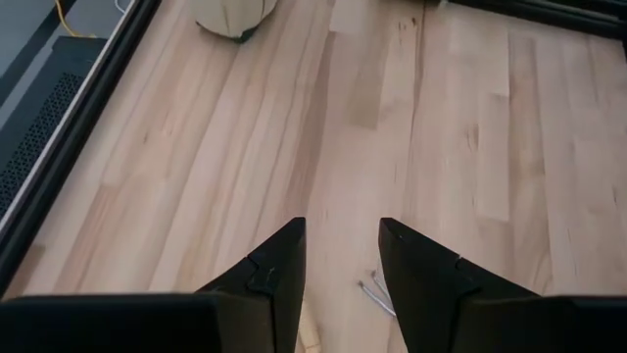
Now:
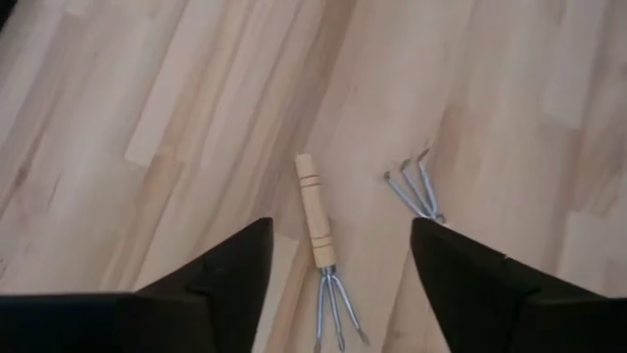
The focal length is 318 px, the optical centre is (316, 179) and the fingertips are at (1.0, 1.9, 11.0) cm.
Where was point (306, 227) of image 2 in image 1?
[300, 340]
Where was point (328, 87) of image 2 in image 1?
[307, 214]
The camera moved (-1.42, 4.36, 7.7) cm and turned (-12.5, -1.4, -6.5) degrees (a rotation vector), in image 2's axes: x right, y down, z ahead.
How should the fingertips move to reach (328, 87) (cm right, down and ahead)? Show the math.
Match in image 1: (307, 214)
Lens distortion: small
With the camera's turn undone = (307, 214) rotated by (12.5, 1.4, 6.5) degrees = (315, 144)
Parallax in y = 144 − 87 = 57 px
Pixels from centre = 144 − 179 = -35 px
Depth = (focal length × move down − pixels from centre × move ahead) ÷ parallax = (318 × 4.36 − (-35) × 7.7) ÷ 57 = (1386.48 − (-269.5)) ÷ 57 = 1655.98 ÷ 57 = 29.1 cm
Right of the camera = (x − centre x) × depth ÷ focal length = (328 − 316) × 29.1 ÷ 318 = 1.1 cm
Down from the camera = (y − centre y) × depth ÷ focal length = (87 − 179) × 29.1 ÷ 318 = -8.4 cm
Offset = (right, down, depth) − fingertips = (1.1, -8.4, 29.1) − (1.0, 1.9, 11.0) = (0.1, -10.3, 18.1) cm
Between the fingers? no
